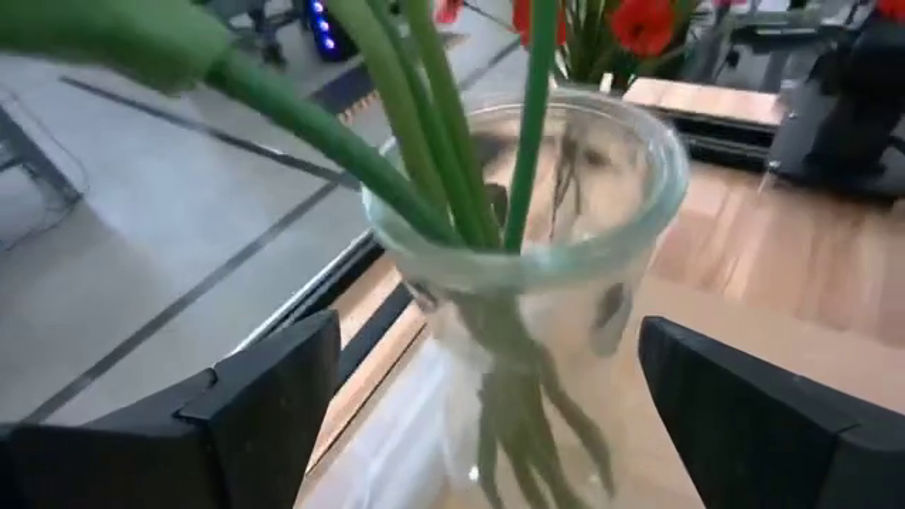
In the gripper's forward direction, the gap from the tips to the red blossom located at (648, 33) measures 173 mm.
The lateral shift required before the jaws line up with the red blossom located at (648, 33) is 92 mm right.
